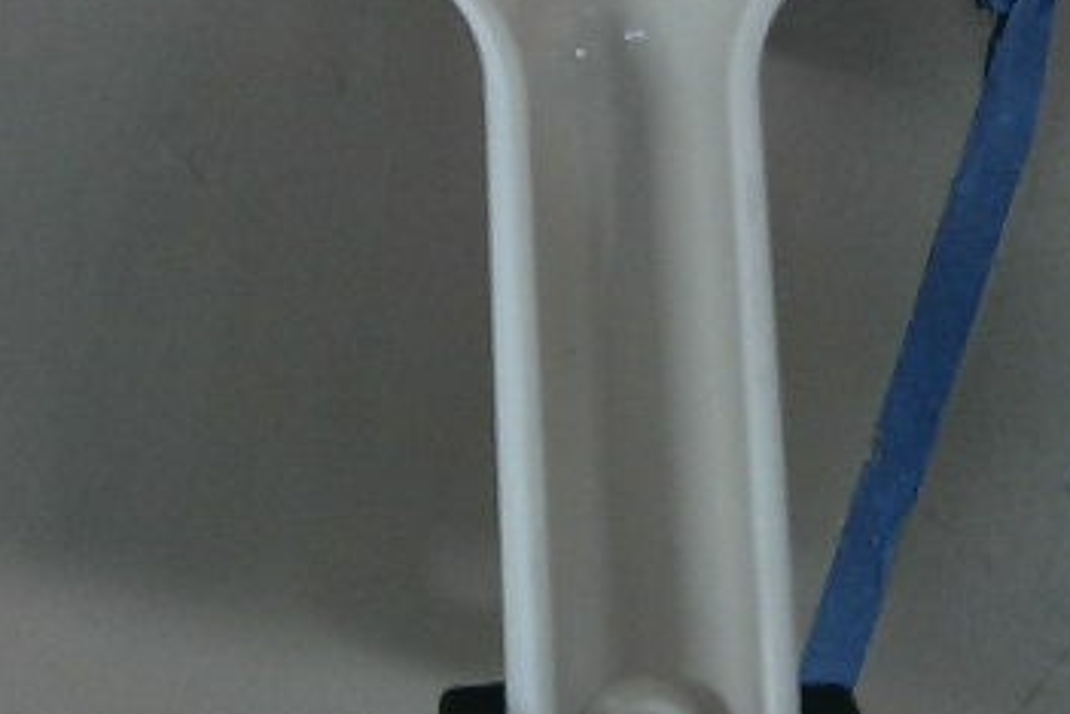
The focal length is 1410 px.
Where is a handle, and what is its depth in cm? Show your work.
Pixel: (653, 666)
Edge pixels: (500, 500), (783, 480)
Span in the image = sqrt((783 - 500)^2 + (500 - 480)^2) = 284 px
Real span: about 2.9 cm
Depth = focal length * real span / span in the image = 1410 * 2.9 / 284 = 14.4 cm
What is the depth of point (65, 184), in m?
0.225
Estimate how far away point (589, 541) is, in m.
0.154
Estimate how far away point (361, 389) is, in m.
0.228
